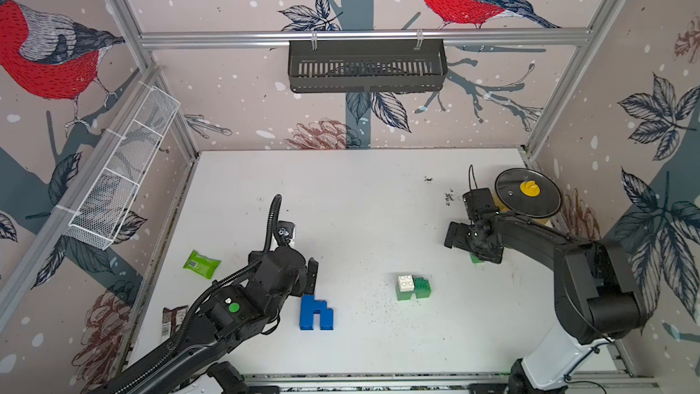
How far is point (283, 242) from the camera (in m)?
0.656
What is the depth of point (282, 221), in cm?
67.7
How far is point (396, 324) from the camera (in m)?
0.861
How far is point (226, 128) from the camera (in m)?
1.208
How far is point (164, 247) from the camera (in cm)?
105.7
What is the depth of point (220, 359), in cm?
51.4
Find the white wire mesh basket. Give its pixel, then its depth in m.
(96, 223), 0.729 m
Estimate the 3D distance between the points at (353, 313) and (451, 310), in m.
0.244
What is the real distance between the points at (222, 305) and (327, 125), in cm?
78.0
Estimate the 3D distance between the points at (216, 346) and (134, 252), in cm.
63.5
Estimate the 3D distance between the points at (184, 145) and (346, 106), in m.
0.567
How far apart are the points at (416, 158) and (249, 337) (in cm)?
88.2
